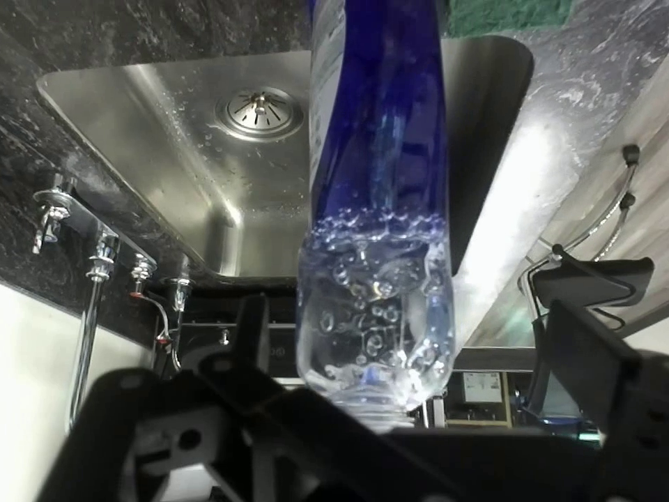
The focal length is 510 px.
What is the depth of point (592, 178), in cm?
223.9
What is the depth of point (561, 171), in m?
0.50
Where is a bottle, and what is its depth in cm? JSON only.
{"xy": [375, 323], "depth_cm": 19.3}
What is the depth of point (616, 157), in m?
2.09
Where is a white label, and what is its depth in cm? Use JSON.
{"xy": [320, 67], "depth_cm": 24.0}
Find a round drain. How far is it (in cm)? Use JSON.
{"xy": [258, 113], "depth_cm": 67.6}
